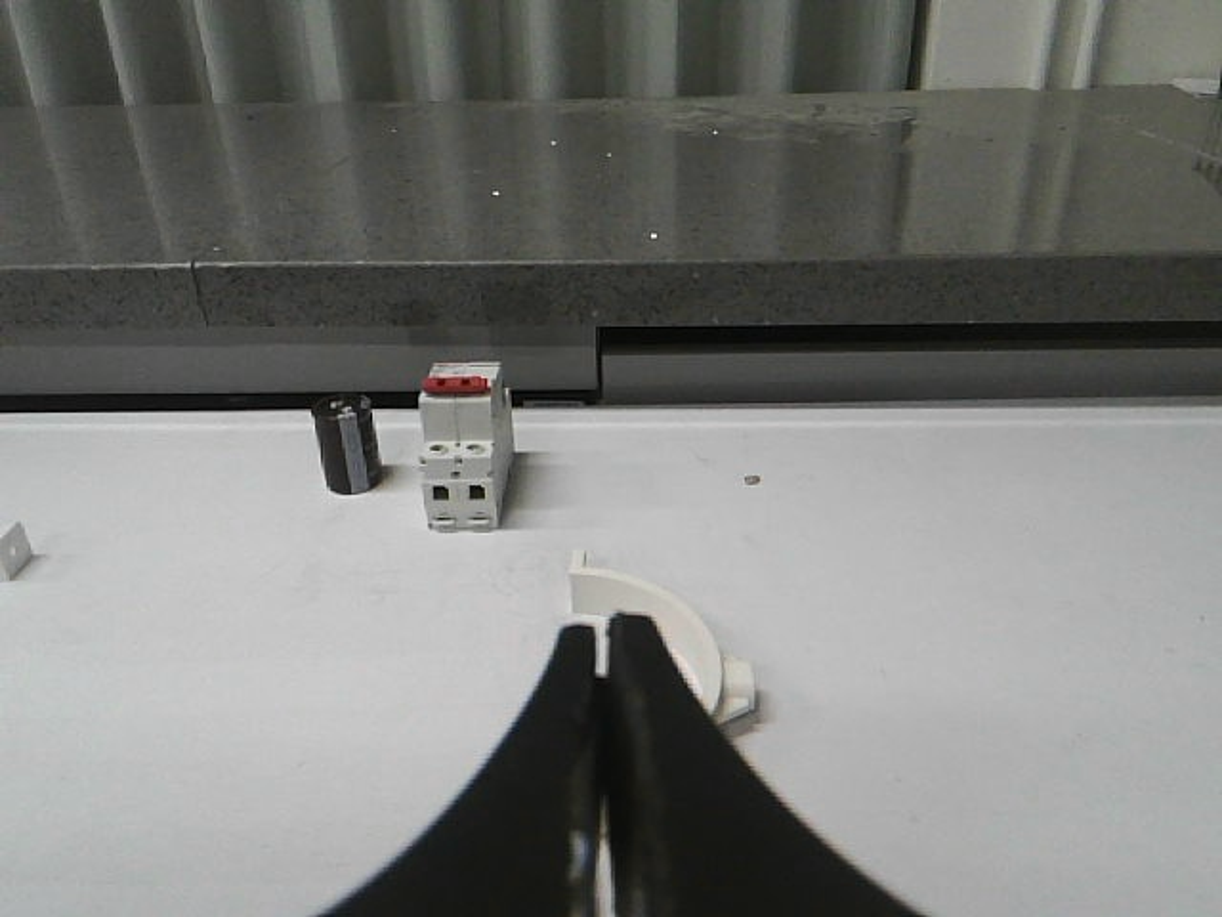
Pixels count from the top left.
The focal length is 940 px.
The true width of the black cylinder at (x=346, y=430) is 0.028 m.
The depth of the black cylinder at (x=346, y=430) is 0.481 m.
